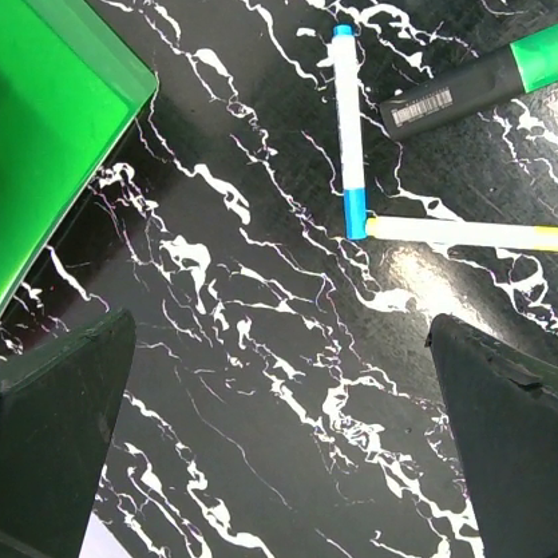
> If a strip of tape covers one side edge of the picture far enough to hide the blue-capped marker at 343,48 but not the green cap at 553,54, which edge is it on: left or right?
[A] right
[B] left
[B] left
> Would the green cap at 553,54 be in the half of this photo touching the neighbouring image if the neighbour went on the left?
[A] no
[B] yes
[A] no
